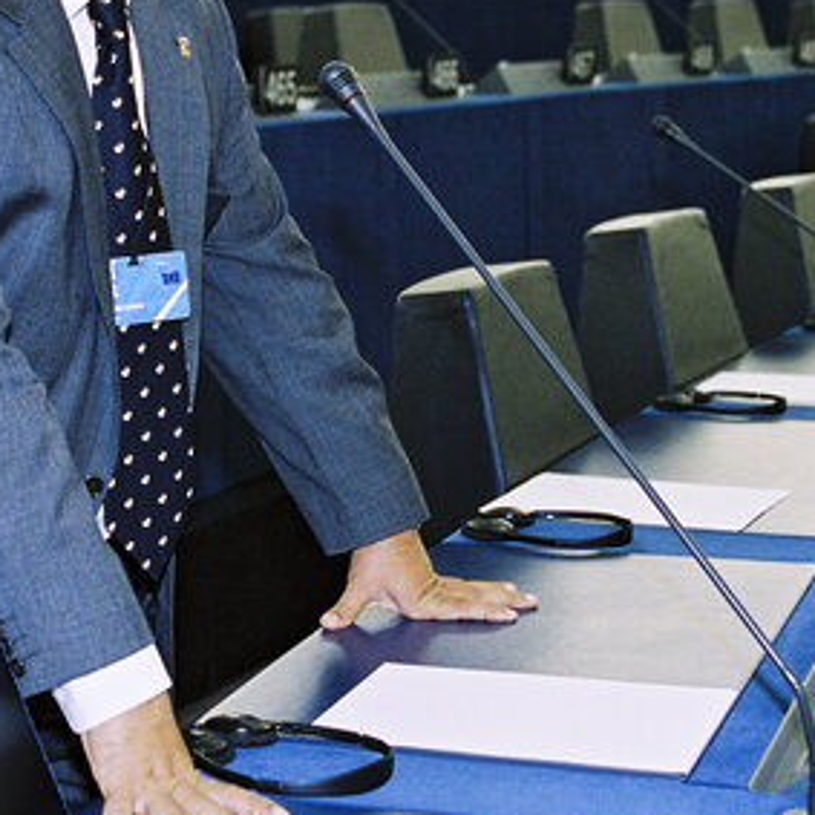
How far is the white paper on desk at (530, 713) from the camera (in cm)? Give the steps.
Opposite edges: (334, 704), (715, 736)
True size across the view ≈ 24.0 cm
Apparent size = √((715 - 334)² + (736 - 704)²) = 382 px
Focal length ≈ 2060 px
Distance from the camera = focal length · true size / apparent size = 2060 · 24.0 / 382 = 129.4 cm
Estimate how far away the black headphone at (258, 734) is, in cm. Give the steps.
Opposite edges: (188, 745), (395, 770)
True size across the view ≈ 12.1 cm
Apparent size = √((395 - 188)² + (770 - 745)²) = 209 px
Distance from the camera = focal length · true size / apparent size = 2060 · 12.1 / 209 = 119.3 cm
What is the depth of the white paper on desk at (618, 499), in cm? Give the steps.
Opposite edges: (507, 492), (772, 512)
True size across the view ≈ 24.3 cm
Apparent size = √((772 - 507)² + (512 - 492)²) = 266 px
Distance from the camera = focal length · true size / apparent size = 2060 · 24.3 / 266 = 188.2 cm
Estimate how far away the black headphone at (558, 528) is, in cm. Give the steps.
Opposite edges: (460, 527), (634, 533)
True size across the view ≈ 14.6 cm
Apparent size = √((634 - 460)² + (533 - 527)²) = 174 px
Distance from the camera = focal length · true size / apparent size = 2060 · 14.6 / 174 = 172.9 cm
